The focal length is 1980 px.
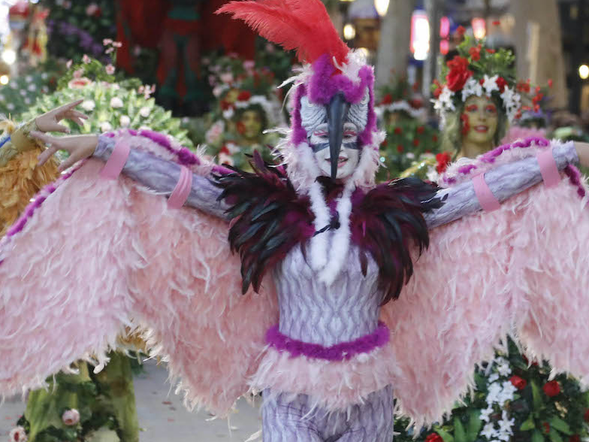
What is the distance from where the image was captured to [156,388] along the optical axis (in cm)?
1669

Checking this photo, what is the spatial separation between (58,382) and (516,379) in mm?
2887

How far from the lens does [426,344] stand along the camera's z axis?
6344mm

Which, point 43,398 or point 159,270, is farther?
point 43,398

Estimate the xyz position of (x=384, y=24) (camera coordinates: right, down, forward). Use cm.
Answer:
(165, -362, 3644)

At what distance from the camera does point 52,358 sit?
5.85m

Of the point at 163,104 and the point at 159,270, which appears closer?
the point at 159,270

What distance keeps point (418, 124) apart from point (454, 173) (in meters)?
11.4

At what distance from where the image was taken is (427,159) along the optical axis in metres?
9.69

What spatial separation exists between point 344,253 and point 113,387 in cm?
542

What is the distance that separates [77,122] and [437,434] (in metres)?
3.21

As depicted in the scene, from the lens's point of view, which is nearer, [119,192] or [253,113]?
[119,192]

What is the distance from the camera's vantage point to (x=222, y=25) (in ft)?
64.4

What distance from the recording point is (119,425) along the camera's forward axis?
11271 millimetres

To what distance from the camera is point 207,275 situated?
20.3 feet

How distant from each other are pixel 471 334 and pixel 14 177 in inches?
73.0

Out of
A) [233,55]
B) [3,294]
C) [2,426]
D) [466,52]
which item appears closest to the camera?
[3,294]

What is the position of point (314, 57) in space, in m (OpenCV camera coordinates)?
(0.06, -0.51, 6.16)

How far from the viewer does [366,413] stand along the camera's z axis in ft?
19.6

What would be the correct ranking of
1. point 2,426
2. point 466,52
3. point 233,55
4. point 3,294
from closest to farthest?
point 3,294
point 466,52
point 2,426
point 233,55

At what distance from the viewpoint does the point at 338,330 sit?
598 cm

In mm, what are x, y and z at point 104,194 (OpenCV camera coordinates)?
(-576, -81, 6040)

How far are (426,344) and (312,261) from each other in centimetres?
59
